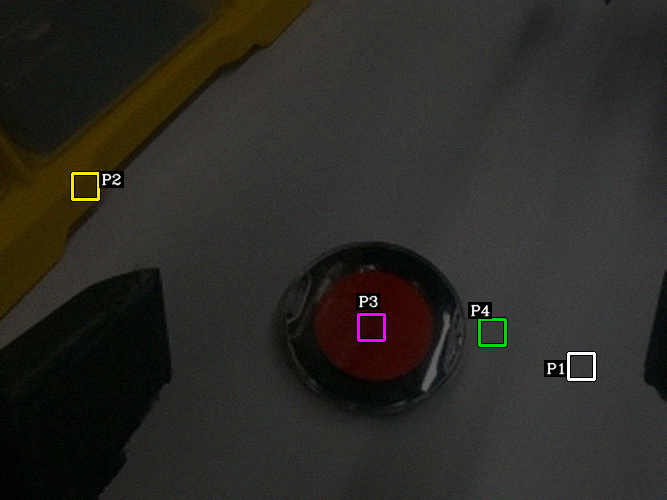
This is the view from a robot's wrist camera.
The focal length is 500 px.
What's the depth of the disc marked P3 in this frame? Roughly 6.7 inches
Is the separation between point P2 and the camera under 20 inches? Yep
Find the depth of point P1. Roughly 6.8 inches
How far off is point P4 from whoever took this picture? Roughly 7.1 inches
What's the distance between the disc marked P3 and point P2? Roughly 4.5 inches
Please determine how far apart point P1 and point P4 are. Roughly 1.3 inches
